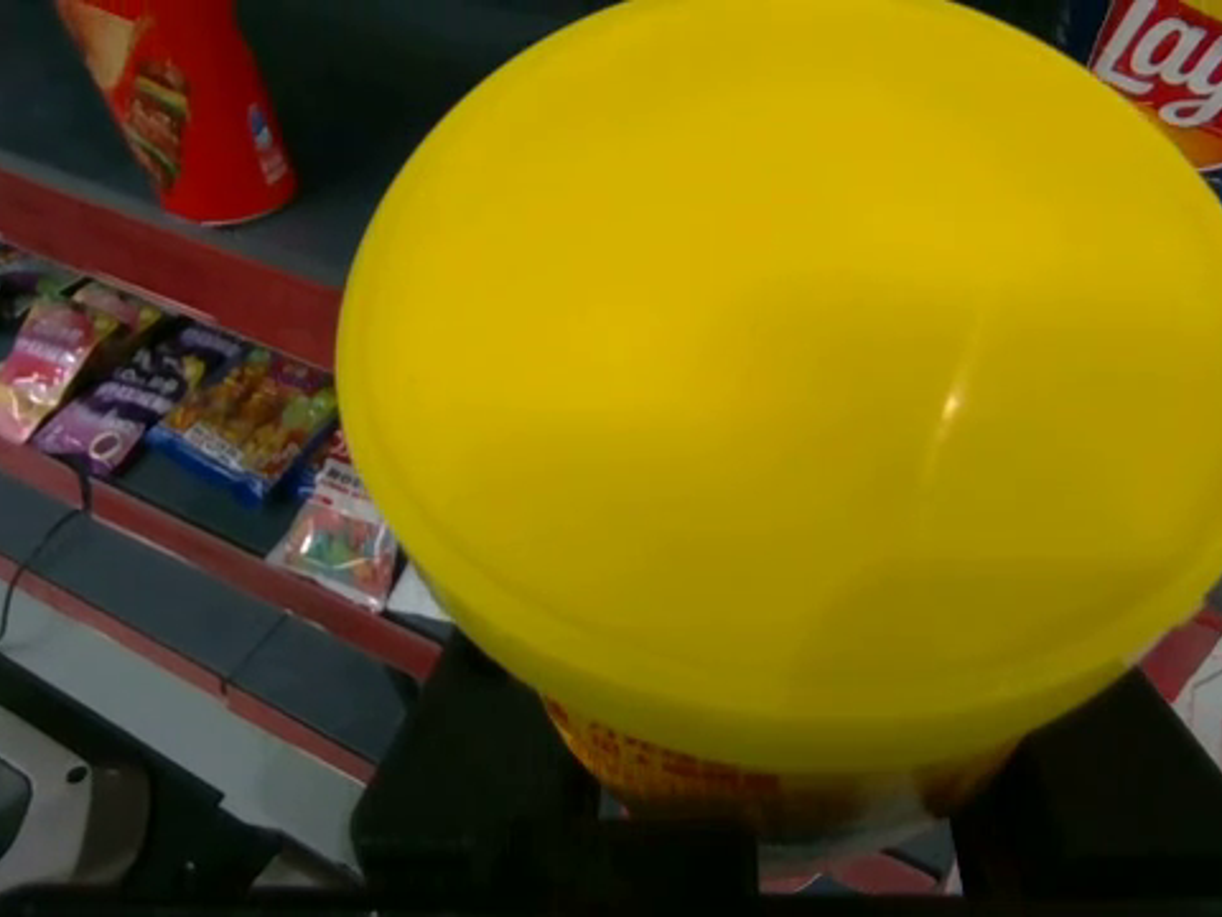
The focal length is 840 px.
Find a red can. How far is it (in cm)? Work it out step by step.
Pixel: (166, 52)
Edge pixels: (117, 123), (259, 72)
Apparent size = √((259 − 117)² + (123 − 72)²) = 151 px
Actual size ≈ 6.4 cm
Depth = focal length × actual size / apparent size = 840 × 6.4 / 151 = 35.6 cm
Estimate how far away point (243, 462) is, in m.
0.80
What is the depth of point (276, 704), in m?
1.11
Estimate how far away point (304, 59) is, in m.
0.52
